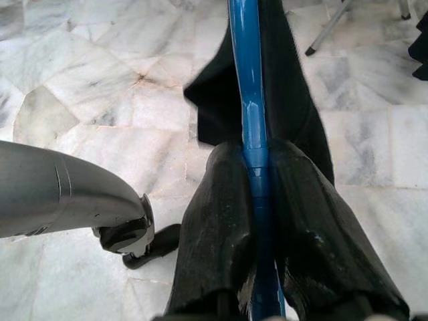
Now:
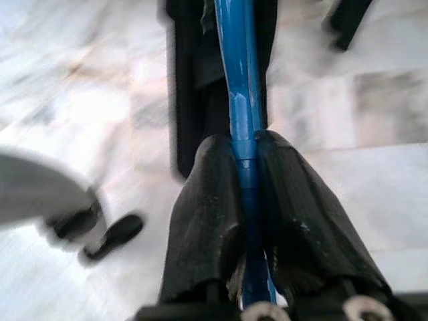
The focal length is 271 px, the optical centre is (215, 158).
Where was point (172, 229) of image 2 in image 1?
on the gripper
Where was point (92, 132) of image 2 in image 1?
[150, 138]
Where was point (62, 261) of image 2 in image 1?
[107, 259]
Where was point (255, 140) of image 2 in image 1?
on the gripper
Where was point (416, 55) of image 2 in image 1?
out of view
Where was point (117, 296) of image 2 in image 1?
[153, 306]
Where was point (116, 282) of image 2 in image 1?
[153, 291]
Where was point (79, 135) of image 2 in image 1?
[138, 139]
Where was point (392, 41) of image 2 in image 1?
out of view
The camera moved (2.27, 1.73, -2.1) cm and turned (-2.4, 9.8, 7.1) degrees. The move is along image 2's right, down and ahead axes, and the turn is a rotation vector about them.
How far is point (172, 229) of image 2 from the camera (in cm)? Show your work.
In image 1: it moves with the camera, so can't triangulate
Estimated depth ≈ 6.9 cm
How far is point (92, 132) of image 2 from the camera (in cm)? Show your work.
In image 1: (150, 138)
Lens distortion: small
With the camera's turn undone = (150, 138) rotated by (2.4, -9.8, -7.1) degrees = (95, 137)
Shift in y = 137 - 132 = 5 px, too small to triangulate
Estimated depth ≈ 88.5 cm
